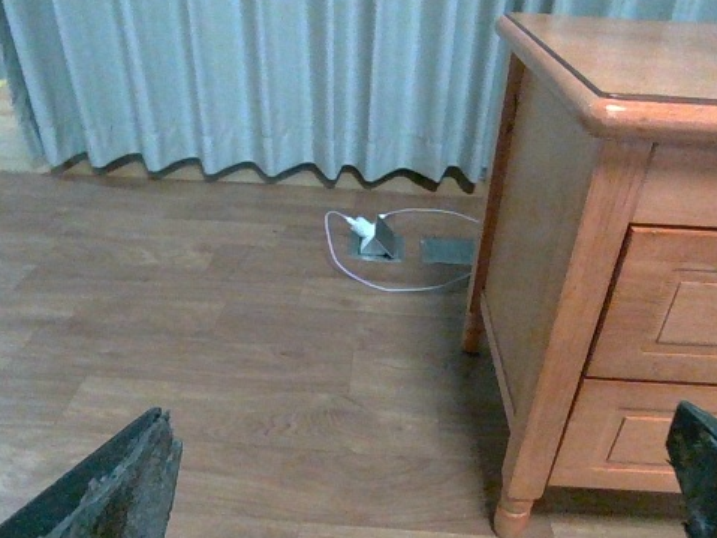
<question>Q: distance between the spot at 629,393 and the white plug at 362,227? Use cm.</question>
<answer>84cm.</answer>
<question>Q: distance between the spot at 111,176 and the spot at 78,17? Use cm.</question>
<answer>38cm.</answer>
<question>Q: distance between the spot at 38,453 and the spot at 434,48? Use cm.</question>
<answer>117cm.</answer>
